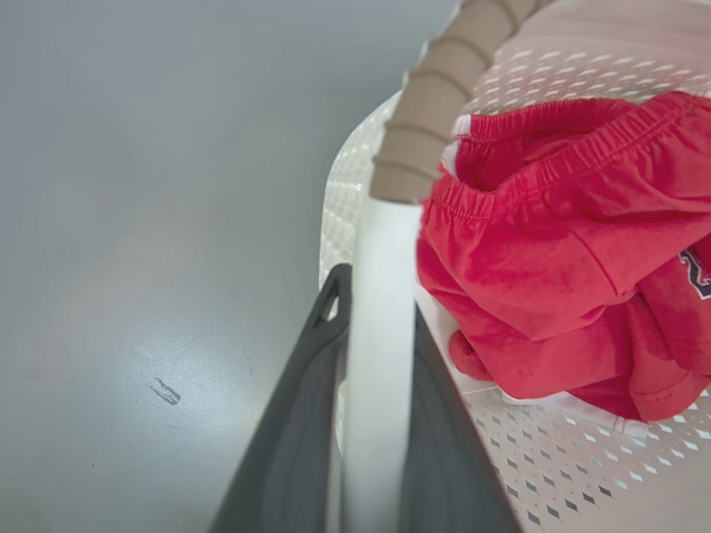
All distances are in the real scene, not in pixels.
Straight-line distance, the point at (x=166, y=115) to the point at (x=265, y=332): 5.2 inches.
The z-distance from the camera to the point at (x=144, y=317) is 8.0 inches.
From the viewpoint of this photo, the point at (x=166, y=115) is 7.0 inches away.
The range from the camera to the point at (x=538, y=222) is 6.5 inches.
In the real scene, the point at (x=144, y=317) and the point at (x=505, y=440) are separated by 8.6 inches, point to point.
The straight-line distance between the point at (x=538, y=222) and the point at (x=140, y=516) is 11.6 inches.
The point at (x=611, y=292) is at a depth of 6.1 inches.
The estimated depth of the point at (x=505, y=440) from the camera is 8.4 inches.
